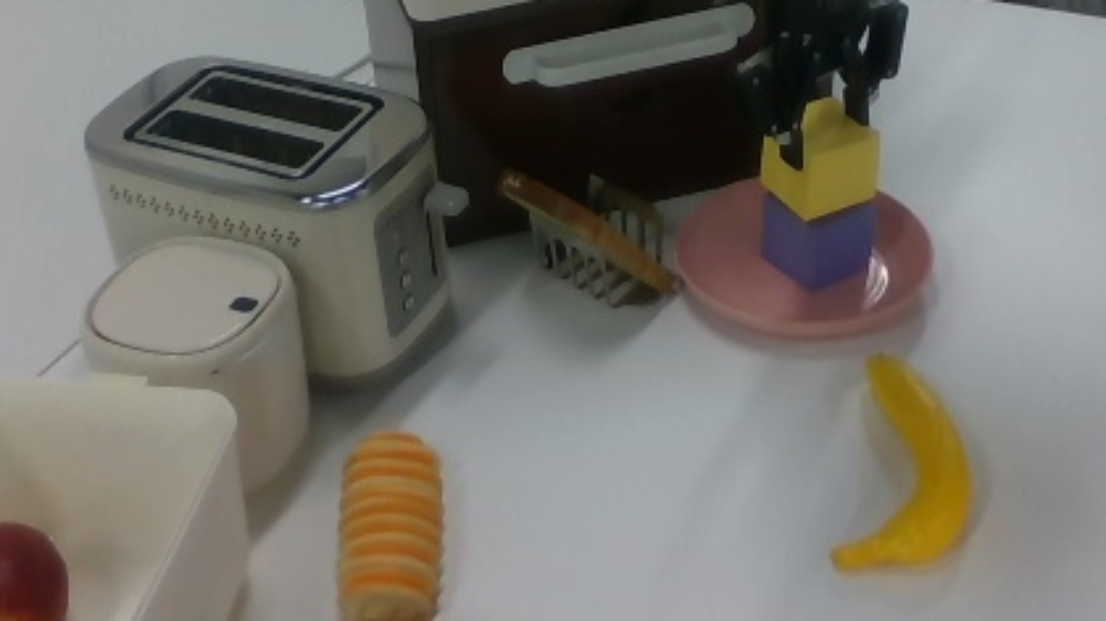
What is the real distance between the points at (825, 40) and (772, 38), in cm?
3.8
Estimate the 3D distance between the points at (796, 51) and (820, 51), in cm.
1.6
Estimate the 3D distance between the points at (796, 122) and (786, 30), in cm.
8.0
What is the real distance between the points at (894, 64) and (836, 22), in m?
0.102
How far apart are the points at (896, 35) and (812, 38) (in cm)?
7.6
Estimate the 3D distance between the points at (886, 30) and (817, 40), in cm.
6.5
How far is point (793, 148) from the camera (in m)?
1.176
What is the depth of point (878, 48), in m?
1.187
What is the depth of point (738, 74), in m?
1.133
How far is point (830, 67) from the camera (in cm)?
114.8
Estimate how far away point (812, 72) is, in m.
1.134
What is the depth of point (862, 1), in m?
1.098
